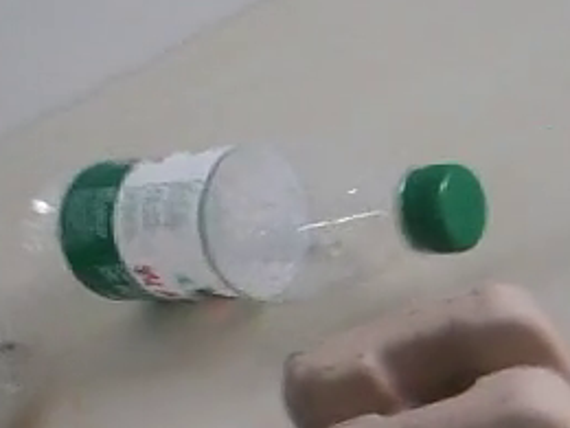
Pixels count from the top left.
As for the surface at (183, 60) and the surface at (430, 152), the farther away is the surface at (183, 60).
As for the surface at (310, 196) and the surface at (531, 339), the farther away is the surface at (310, 196).
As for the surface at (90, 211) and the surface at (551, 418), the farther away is the surface at (90, 211).
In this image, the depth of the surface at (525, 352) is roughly 0.307 m.
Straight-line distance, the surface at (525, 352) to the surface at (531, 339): 0.005 m.
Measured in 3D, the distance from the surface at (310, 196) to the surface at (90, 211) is 0.098 m.
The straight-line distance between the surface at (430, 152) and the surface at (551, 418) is 0.211 m.
